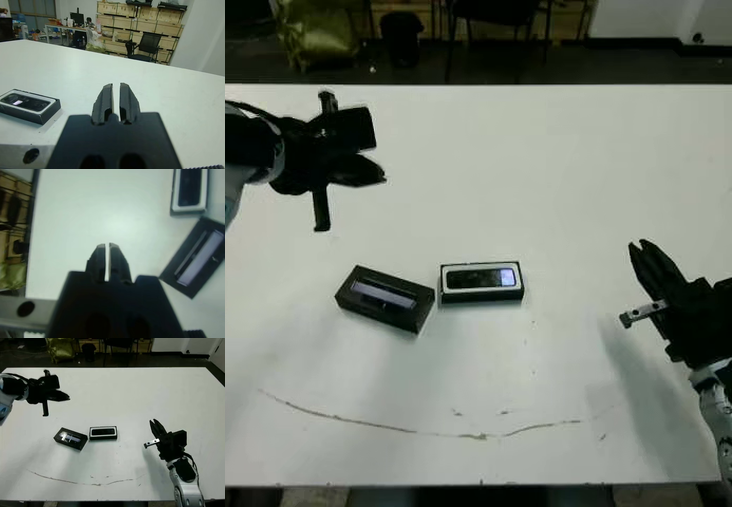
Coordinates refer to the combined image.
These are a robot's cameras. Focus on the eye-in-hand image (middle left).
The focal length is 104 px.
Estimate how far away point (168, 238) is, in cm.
18.6
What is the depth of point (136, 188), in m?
0.22
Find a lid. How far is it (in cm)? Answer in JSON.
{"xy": [197, 260], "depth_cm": 14.6}
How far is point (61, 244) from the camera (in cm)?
35.2
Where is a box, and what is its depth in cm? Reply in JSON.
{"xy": [189, 207], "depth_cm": 15.4}
